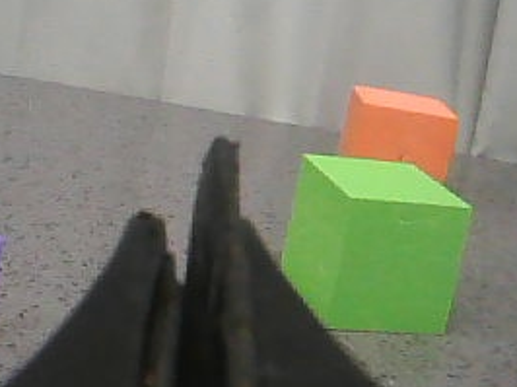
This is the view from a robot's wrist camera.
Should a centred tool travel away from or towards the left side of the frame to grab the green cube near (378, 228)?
away from

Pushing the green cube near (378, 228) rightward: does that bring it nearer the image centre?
no

